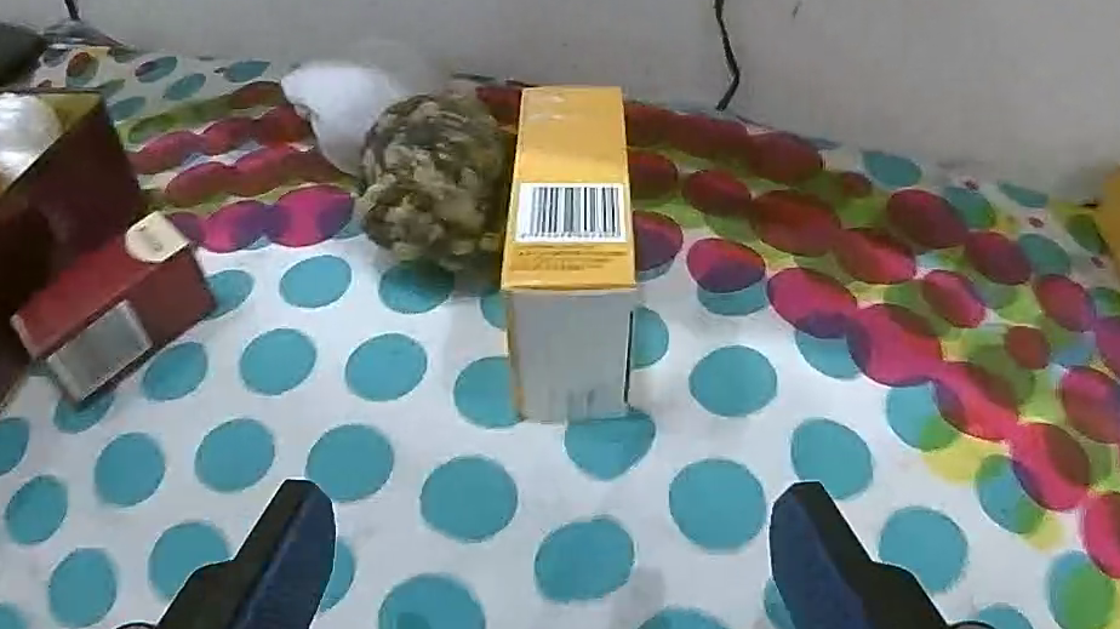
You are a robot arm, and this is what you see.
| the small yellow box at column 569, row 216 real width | 0.029 meters |
